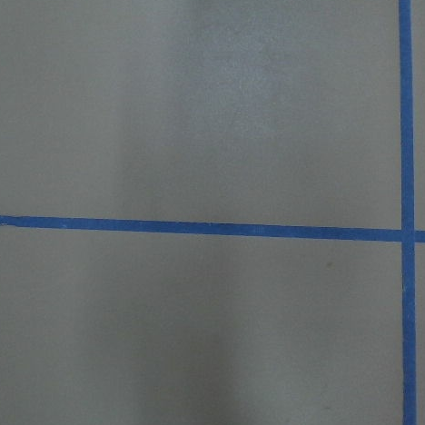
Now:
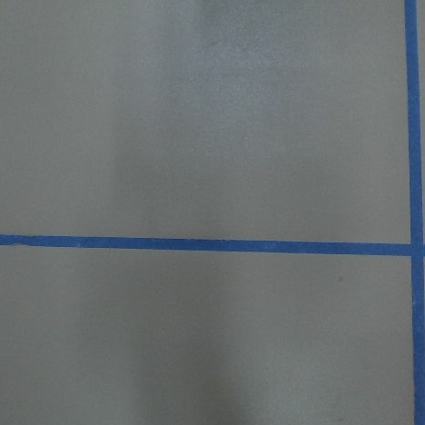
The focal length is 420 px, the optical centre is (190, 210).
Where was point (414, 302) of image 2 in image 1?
[404, 289]
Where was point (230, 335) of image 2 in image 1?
[216, 319]
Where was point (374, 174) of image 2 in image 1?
[365, 159]
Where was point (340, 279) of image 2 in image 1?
[330, 264]
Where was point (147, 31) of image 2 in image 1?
[140, 13]
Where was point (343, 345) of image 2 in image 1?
[331, 331]
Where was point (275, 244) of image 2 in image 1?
[264, 228]
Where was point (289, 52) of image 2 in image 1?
[281, 35]
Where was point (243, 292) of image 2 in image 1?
[231, 276]
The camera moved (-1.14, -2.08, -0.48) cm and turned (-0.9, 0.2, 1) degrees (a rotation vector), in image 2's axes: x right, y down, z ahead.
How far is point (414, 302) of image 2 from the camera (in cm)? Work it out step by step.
In image 1: (404, 289)
Lens distortion: small
Without the rotation = (404, 289) rotated by (0.9, -0.2, -1) degrees = (403, 278)
Shift in y = 278 − 302 = -24 px
Pixels from centre = 278 − 210 = 68 px
Depth = (focal length × move down − pixels from centre × move ahead) ÷ shift = (420 × (-2.08) − 68 × (-0.48)) ÷ (-24) = (-873.6 − (-32.64)) ÷ (-24) = -840.96 ÷ (-24) = 35.0 cm
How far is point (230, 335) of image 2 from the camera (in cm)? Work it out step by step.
In image 1: (216, 319)
Lens distortion: small
Without the rotation = (216, 319) rotated by (0.9, -0.2, -1) degrees = (216, 312)
Shift in y = 312 − 335 = -23 px
Pixels from centre = 312 − 210 = 102 px
Depth = (focal length × move down − pixels from centre × move ahead) ÷ shift = (420 × (-2.08) − 102 × (-0.48)) ÷ (-23) = (-873.6 − (-48.96)) ÷ (-23) = -824.64 ÷ (-23) = 35.9 cm
